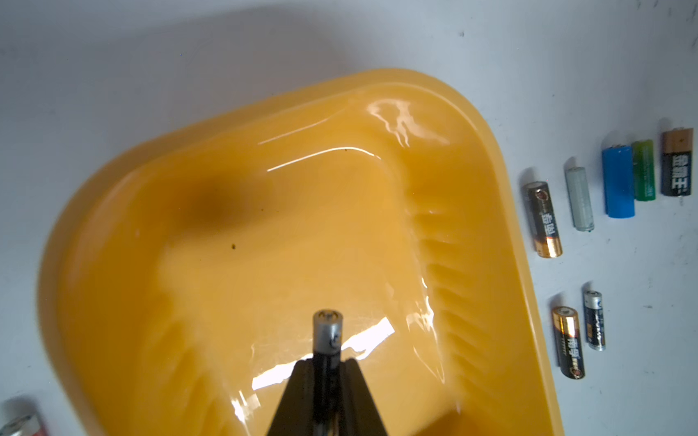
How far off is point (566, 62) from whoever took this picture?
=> around 7.8 in
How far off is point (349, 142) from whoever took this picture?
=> around 6.1 in
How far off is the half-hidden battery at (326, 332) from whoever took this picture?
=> around 3.4 in
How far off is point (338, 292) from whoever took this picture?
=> around 6.5 in
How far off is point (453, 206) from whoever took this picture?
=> around 5.6 in
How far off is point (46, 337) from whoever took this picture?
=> around 3.0 in
